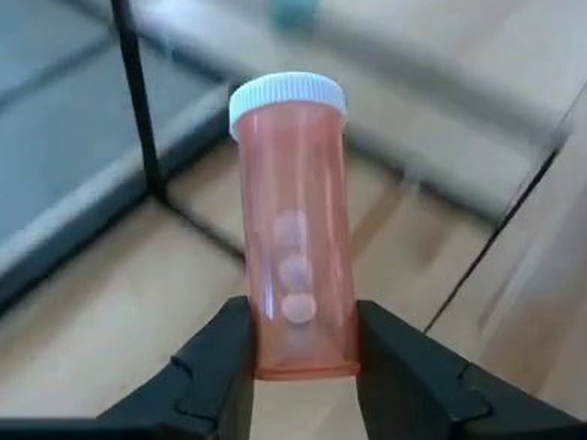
### To grasp the pink medicine bottle at (x=302, y=236), what opening width is needed?
About 2.3 centimeters.

### How long is it, the pink medicine bottle at (x=302, y=236)?
About 6.6 centimeters.

